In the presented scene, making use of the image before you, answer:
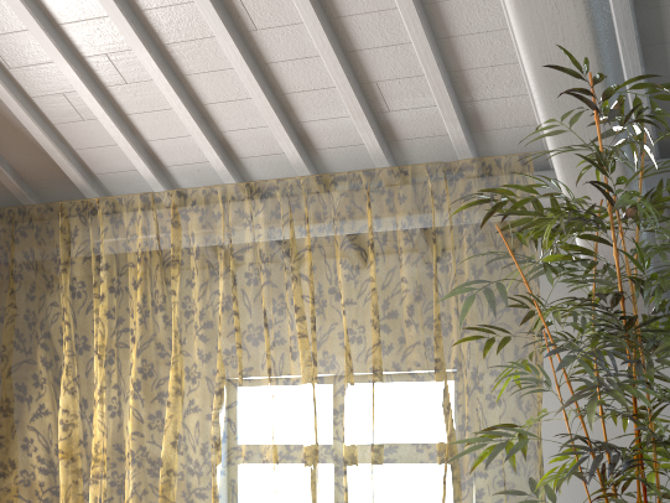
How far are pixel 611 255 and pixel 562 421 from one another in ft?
3.90

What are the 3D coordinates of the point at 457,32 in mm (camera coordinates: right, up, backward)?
(530, 937, -4795)

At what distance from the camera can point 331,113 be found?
5.36m

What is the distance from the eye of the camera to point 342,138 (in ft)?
18.0

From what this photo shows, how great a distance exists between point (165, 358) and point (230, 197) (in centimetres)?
248

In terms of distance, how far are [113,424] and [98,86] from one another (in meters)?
10.3

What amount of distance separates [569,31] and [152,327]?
11932 mm

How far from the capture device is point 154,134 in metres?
5.72

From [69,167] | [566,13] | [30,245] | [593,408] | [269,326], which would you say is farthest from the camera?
[30,245]

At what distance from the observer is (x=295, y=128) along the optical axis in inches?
216

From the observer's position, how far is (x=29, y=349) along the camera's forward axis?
16207 mm

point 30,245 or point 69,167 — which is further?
point 30,245

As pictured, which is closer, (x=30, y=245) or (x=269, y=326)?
(x=269, y=326)

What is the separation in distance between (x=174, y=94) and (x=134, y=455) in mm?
10337

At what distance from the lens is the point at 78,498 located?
886 inches

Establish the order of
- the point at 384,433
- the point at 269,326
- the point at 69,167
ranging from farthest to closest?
the point at 269,326, the point at 384,433, the point at 69,167

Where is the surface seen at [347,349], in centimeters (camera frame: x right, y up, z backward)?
(22, -173, -1917)

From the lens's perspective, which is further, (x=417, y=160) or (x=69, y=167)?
(x=69, y=167)

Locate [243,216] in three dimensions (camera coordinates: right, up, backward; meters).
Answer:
(-1.19, 0.45, -14.47)

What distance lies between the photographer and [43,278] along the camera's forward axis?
16.3 m

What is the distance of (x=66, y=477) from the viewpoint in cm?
2338

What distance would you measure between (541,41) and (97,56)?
90.1 inches

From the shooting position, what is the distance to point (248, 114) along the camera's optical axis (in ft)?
17.9
